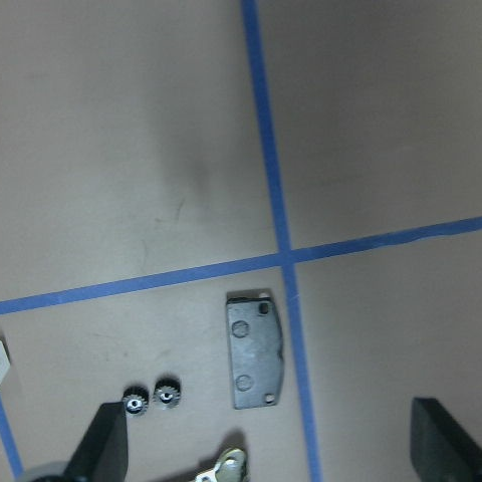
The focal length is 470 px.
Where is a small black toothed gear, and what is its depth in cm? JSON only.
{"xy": [137, 396], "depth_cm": 36.2}
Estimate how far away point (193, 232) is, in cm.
33.9
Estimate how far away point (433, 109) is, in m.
0.323
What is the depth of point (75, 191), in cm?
32.9
